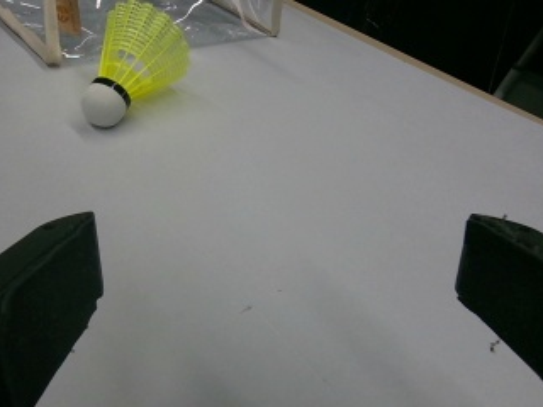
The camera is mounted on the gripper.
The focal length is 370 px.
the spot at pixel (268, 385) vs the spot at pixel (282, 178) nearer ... spot at pixel (268, 385)
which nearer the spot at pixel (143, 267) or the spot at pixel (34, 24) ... spot at pixel (143, 267)
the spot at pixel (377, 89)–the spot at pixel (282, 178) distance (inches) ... 7.6
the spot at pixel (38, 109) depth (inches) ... 9.0
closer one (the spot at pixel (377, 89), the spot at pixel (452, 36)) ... spot at pixel (377, 89)
